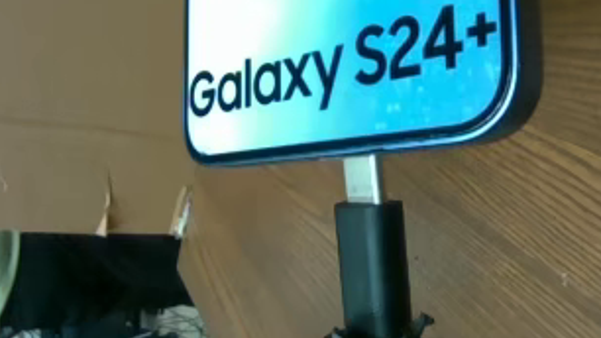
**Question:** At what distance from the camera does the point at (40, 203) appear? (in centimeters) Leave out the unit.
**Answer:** 87.2

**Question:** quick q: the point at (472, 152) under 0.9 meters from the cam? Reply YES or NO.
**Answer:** YES

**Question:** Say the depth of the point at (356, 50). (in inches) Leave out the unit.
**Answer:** 3.8

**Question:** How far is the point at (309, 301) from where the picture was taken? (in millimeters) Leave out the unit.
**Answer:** 619

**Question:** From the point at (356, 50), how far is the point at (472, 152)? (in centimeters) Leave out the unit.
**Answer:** 34.8

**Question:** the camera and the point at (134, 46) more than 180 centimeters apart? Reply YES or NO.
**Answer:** NO

